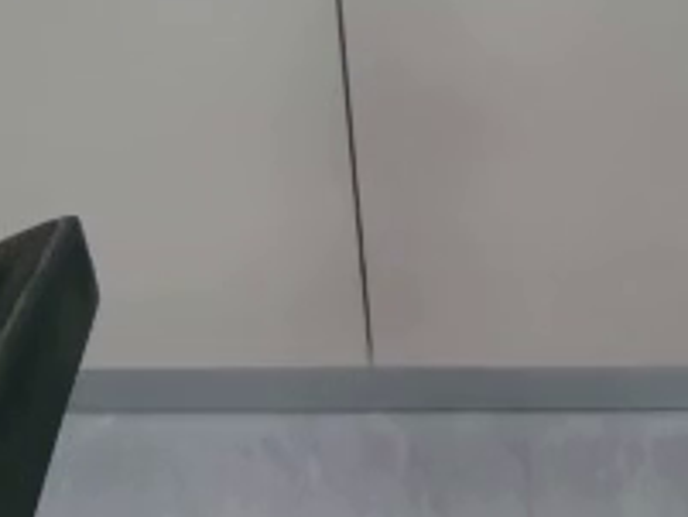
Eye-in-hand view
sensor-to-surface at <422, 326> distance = 87 cm
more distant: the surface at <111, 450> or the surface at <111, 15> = The surface at <111, 450>
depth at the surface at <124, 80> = 72 cm
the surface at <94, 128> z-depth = 75 cm
